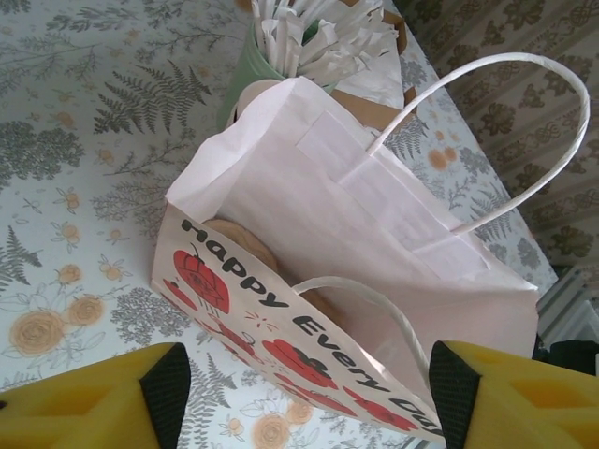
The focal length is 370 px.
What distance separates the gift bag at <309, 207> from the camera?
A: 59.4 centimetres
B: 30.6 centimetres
B
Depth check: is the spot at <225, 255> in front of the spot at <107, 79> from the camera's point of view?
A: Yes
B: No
A
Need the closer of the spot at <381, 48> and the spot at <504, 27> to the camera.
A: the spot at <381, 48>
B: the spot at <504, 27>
A
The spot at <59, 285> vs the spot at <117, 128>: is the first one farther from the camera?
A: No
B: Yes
A
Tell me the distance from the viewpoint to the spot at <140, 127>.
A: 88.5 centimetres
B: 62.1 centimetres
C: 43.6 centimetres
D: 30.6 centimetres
C
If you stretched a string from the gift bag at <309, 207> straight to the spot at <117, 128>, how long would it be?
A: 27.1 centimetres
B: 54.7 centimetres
A
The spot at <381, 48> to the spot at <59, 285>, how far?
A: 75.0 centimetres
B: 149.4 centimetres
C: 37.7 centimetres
C
